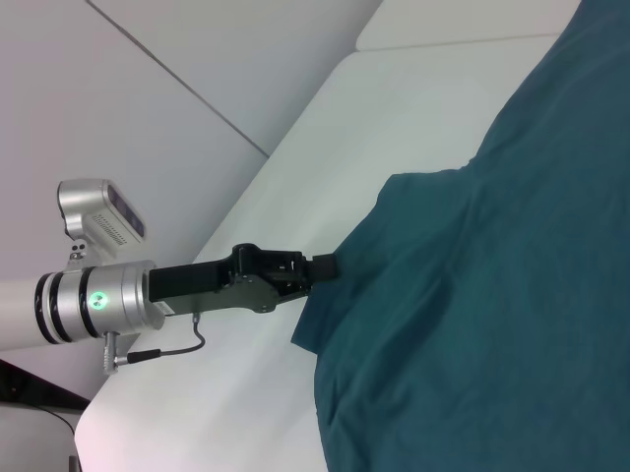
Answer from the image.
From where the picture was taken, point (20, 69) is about 65.5cm away.
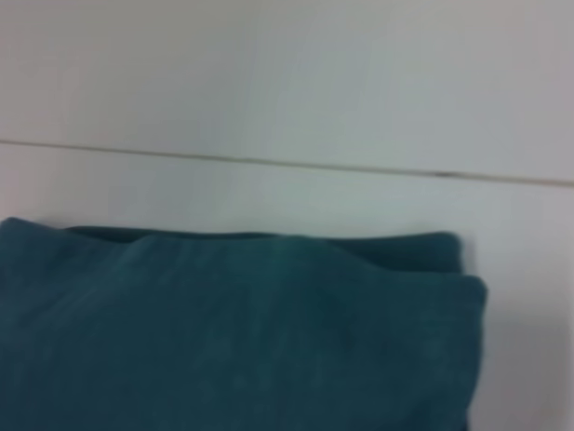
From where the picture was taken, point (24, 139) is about 38.4cm away.
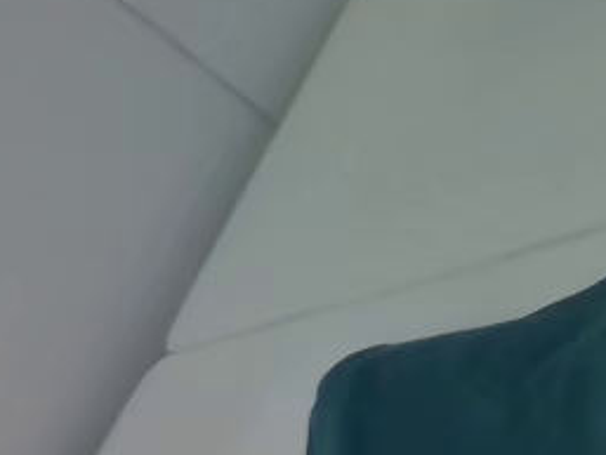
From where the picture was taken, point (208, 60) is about 108.7cm away.
